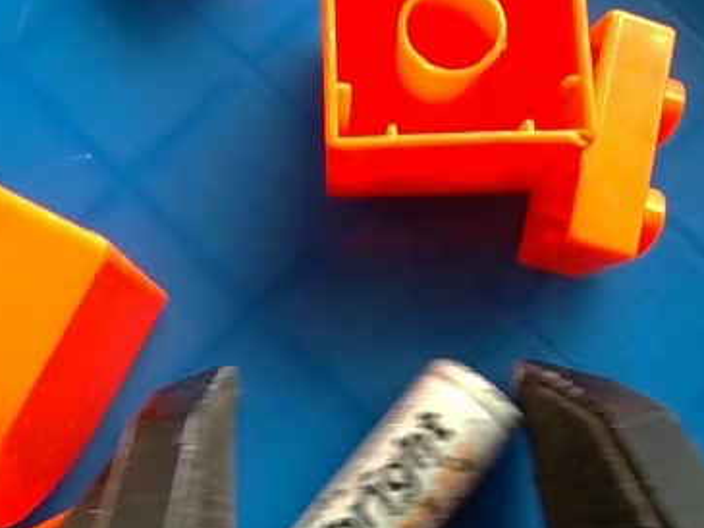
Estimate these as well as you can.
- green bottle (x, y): green bottle not visible
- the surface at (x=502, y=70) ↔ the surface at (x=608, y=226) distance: 2.6 cm
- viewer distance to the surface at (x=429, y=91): 10.5 cm
